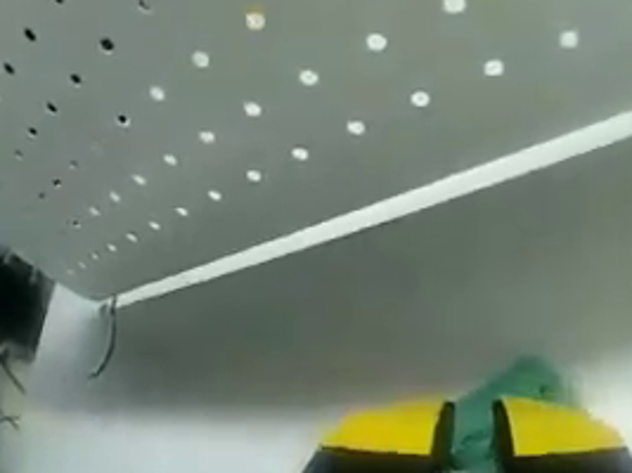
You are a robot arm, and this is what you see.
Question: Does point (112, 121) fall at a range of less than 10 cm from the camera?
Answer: Nope

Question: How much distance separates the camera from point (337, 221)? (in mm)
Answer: About 231 mm

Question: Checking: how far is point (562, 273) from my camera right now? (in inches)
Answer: About 5.7 in

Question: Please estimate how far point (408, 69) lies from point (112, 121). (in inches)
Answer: About 4.7 in

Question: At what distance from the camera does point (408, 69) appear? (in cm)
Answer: About 14.3 cm

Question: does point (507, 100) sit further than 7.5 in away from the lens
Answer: Nope

